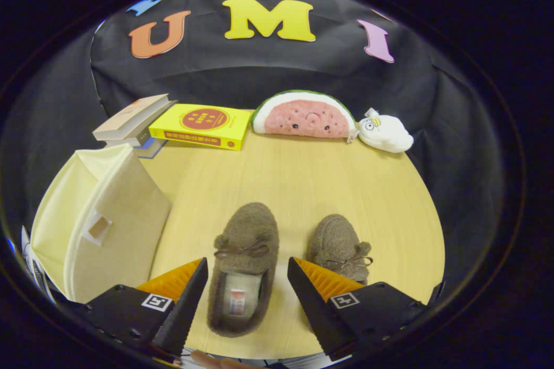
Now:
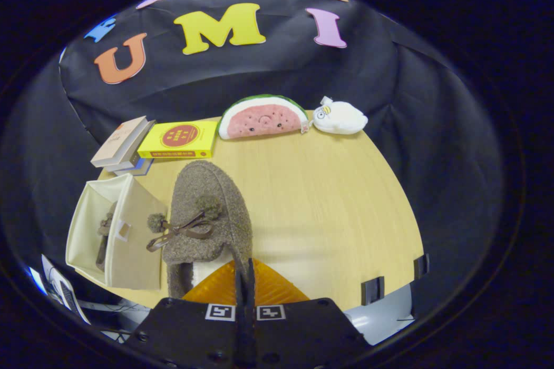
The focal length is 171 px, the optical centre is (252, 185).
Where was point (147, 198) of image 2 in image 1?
[146, 186]
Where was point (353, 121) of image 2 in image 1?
[403, 139]
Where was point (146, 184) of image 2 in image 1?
[150, 169]
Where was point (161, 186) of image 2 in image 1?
[168, 176]
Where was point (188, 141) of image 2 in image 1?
[214, 126]
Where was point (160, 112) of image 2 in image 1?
[184, 93]
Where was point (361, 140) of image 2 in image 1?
[404, 162]
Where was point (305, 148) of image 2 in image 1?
[351, 160]
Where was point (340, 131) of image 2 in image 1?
[387, 148]
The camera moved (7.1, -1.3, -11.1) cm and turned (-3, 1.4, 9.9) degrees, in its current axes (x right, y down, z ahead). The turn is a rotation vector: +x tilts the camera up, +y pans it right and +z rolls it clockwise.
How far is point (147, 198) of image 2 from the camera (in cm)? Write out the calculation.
Match in image 1: (146, 186)
Lens distortion: too large to triangulate
Depth ≈ 31.7 cm
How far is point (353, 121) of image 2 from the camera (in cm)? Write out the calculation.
Match in image 1: (403, 139)
Lens distortion: too large to triangulate
Depth ≈ 46.5 cm
